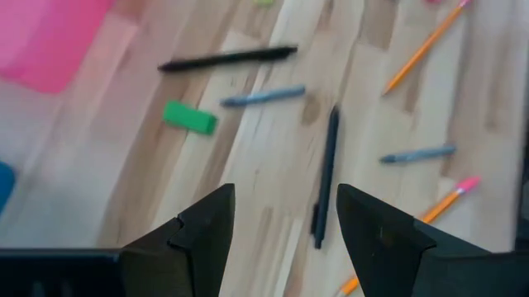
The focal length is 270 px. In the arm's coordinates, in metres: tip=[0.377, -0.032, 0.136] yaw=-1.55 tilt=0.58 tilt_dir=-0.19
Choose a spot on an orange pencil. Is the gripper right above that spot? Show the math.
Orange pencil: at (438, 33)
Spot straight below the gripper: (256, 204)
Offset right in the image ≈ 0.218 m
Offset up in the image ≈ 0.202 m
Image right, in the arm's axes = (cos(yaw), sin(yaw)) = (cos(-1.55), sin(-1.55)) = (0.021, -1.000)
Image up, in the arm's axes = (-sin(yaw), cos(yaw)) = (1.000, 0.021)
Move = offset right × image right + offset up × image up = 0.218 × (0.021, -1.000) + 0.202 × (1.000, 0.021) = (0.207, -0.214) m
Goal = tip + move = (0.377, -0.032) + (0.207, -0.214) = (0.584, -0.246) m
Distance to move = √(0.207² + (-0.214)²) = 0.298 m
Lined up (within 0.02 m)? 0.298 ≥ 0.02, so no
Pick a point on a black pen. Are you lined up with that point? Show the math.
Black pen: at (322, 205)
Spot straight below the gripper: (256, 204)
Offset right in the image ≈ 0.065 m
Offset up in the image ≈ -0.001 m
Image right, in the arm's axes = (cos(yaw), sin(yaw)) = (cos(-1.55), sin(-1.55)) = (0.021, -1.000)
Image up, in the arm's axes = (-sin(yaw), cos(yaw)) = (1.000, 0.021)
Move = offset right × image right + offset up × image up = 0.065 × (0.021, -1.000) + (-0.001) × (1.000, 0.021) = (0.000, -0.065) m
Goal = tip + move = (0.377, -0.032) + (0.000, -0.065) = (0.377, -0.097) m
Distance to move = √(0.000² + (-0.065)²) = 0.065 m
Lined up (within 0.02 m)? 0.065 ≥ 0.02, so no
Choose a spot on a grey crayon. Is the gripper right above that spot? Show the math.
Grey crayon: at (241, 100)
Spot straight below the gripper: (256, 204)
Offset right in the image ≈ -0.016 m
Offset up in the image ≈ 0.103 m
Image right, in the arm's axes = (cos(yaw), sin(yaw)) = (cos(-1.55), sin(-1.55)) = (0.021, -1.000)
Image up, in the arm's axes = (-sin(yaw), cos(yaw)) = (1.000, 0.021)
Move = offset right × image right + offset up × image up = -0.016 × (0.021, -1.000) + 0.103 × (1.000, 0.021) = (0.103, 0.018) m
Goal = tip + move = (0.377, -0.032) + (0.103, 0.018) = (0.480, -0.014) m
Distance to move = √(0.103² + 0.018²) = 0.105 m
Lined up (within 0.02 m)? 0.105 ≥ 0.02, so no
